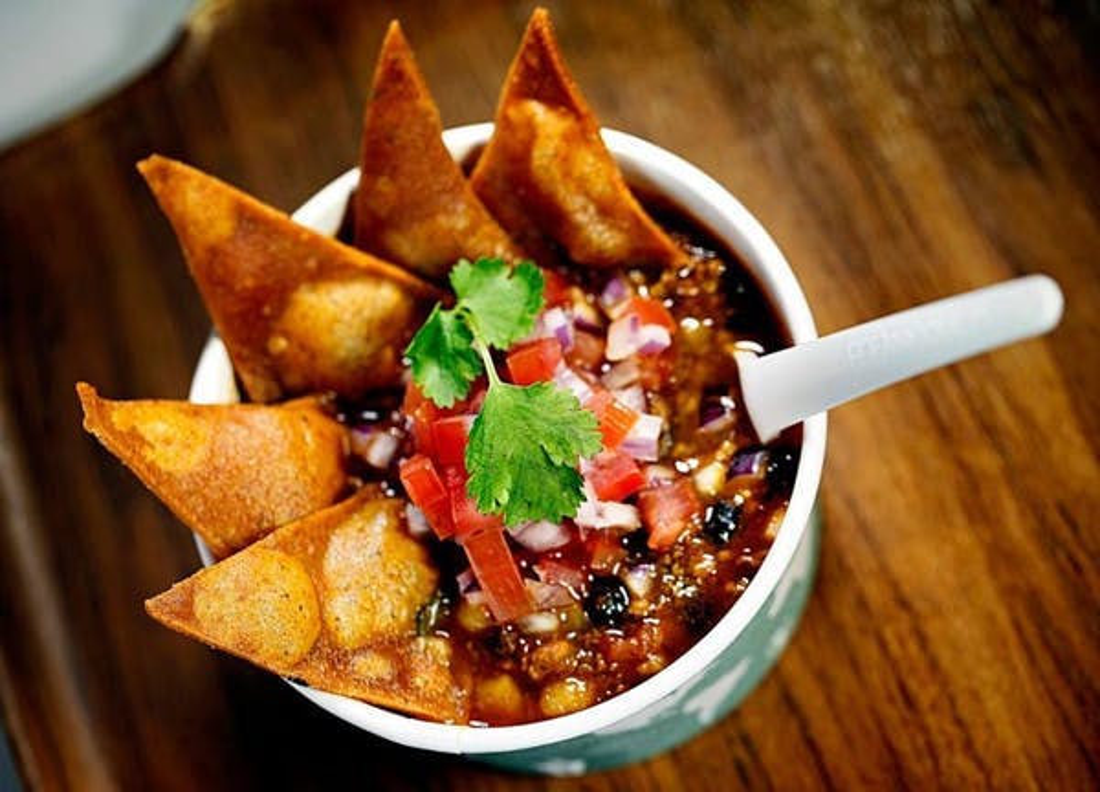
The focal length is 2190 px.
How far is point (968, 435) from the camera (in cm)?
46.5
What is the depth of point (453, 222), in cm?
41.6
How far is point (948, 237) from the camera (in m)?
0.48
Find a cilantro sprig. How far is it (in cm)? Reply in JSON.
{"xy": [508, 413], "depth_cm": 38.9}
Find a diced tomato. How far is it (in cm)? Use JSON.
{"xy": [497, 574], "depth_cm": 39.7}
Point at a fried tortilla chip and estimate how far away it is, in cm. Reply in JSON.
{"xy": [329, 607], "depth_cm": 39.1}
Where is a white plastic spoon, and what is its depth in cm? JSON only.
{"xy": [891, 349], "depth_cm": 37.6}
